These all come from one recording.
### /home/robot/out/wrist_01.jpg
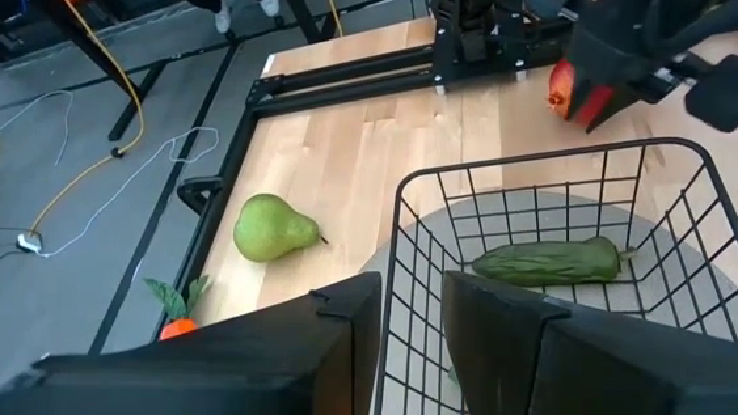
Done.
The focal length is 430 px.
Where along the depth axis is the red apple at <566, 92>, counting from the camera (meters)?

0.417 m

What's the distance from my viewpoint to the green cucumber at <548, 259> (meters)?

0.391 m

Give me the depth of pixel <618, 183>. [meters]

0.442 m

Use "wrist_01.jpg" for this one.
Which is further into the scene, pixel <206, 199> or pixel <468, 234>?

Pixel <206, 199>

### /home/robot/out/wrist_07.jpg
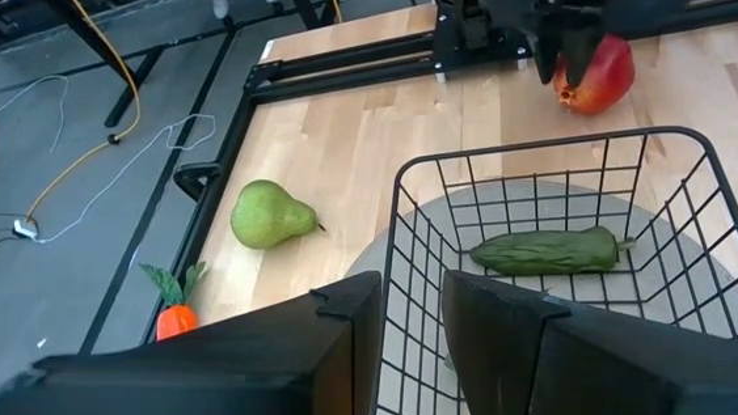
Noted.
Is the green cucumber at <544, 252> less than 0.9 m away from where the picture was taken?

Yep

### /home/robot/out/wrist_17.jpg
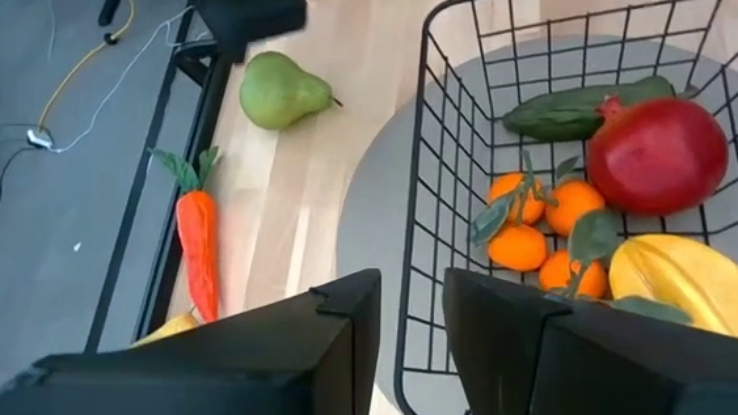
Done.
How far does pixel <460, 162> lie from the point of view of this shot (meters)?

0.411 m

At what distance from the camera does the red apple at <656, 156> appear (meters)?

0.280 m

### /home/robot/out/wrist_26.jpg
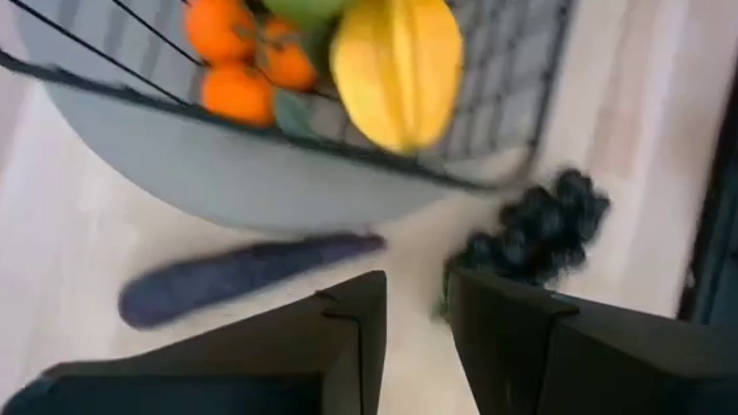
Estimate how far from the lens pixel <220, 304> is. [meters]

0.317 m

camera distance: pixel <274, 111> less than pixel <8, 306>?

Yep

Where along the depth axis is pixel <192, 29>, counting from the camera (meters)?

0.278 m

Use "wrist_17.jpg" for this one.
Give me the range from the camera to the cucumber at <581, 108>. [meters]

0.352 m

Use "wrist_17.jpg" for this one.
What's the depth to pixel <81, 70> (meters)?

3.014 m

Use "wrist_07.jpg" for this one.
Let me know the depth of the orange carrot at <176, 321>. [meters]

0.497 m

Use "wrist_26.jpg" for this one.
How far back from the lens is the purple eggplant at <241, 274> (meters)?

0.316 m

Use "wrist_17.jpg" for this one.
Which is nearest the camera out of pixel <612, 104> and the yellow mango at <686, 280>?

The yellow mango at <686, 280>

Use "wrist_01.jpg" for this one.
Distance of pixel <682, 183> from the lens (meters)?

0.413 m

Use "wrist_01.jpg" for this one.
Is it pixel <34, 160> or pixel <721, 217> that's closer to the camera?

Pixel <721, 217>

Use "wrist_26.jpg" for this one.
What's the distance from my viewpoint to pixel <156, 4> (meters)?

0.305 m

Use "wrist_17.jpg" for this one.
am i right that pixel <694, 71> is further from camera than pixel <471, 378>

Yep

